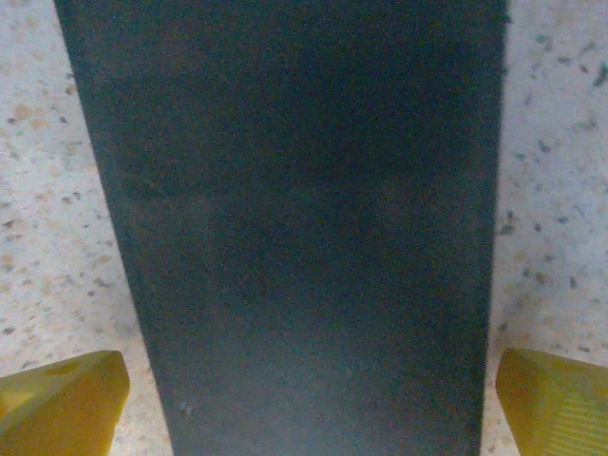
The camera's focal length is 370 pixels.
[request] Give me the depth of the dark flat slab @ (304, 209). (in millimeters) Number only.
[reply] 87
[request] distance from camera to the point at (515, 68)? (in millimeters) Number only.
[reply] 76
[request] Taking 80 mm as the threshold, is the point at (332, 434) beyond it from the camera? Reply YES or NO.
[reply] YES.
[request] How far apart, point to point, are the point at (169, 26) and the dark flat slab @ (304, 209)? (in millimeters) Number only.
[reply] 49
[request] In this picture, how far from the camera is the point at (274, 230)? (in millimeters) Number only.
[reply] 89
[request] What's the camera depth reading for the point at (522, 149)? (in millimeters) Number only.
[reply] 81
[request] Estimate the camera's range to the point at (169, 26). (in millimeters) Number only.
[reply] 78
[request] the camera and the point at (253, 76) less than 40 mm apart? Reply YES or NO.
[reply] NO.
